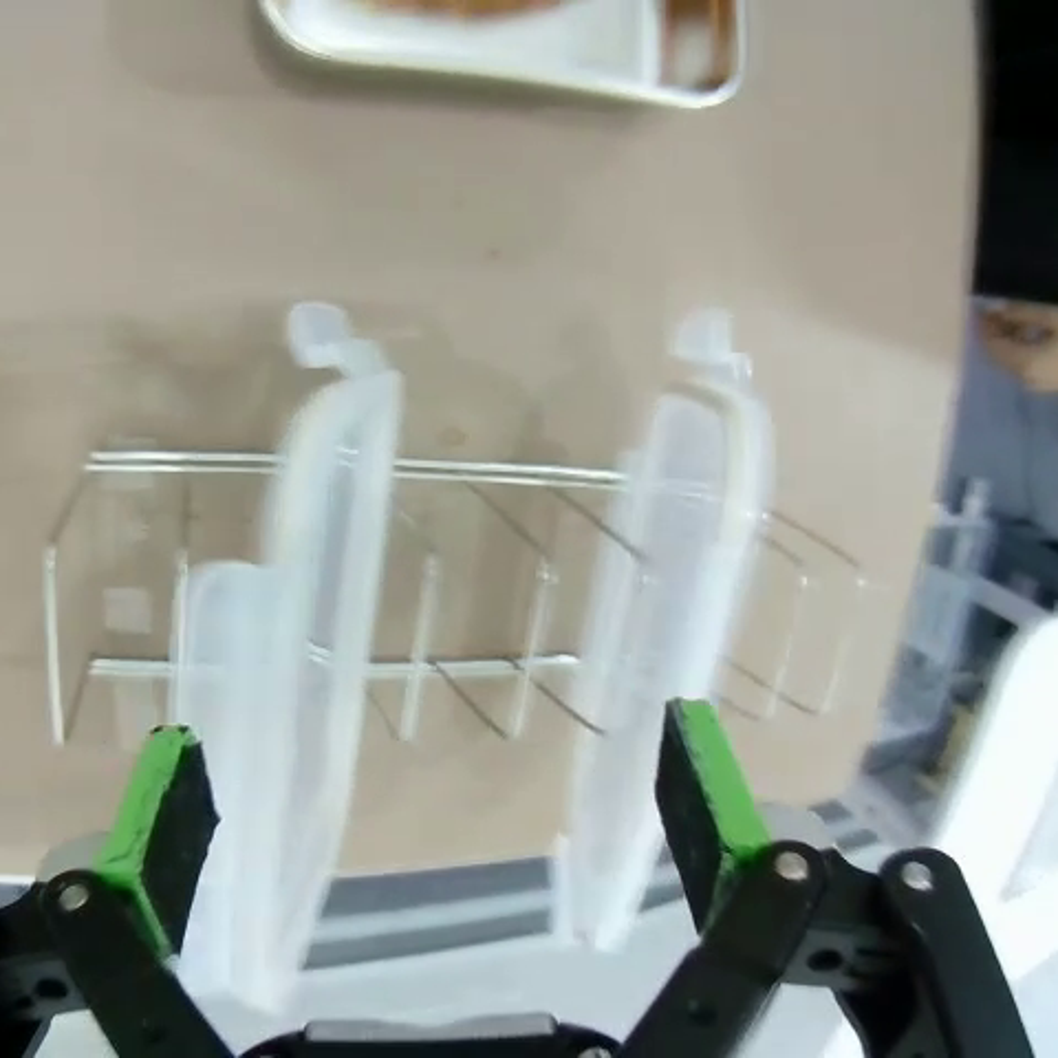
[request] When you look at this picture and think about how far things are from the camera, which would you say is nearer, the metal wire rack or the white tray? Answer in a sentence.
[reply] The white tray is the nearer one.
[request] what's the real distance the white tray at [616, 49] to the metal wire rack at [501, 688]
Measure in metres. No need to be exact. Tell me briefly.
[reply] Just about 0.30 m.
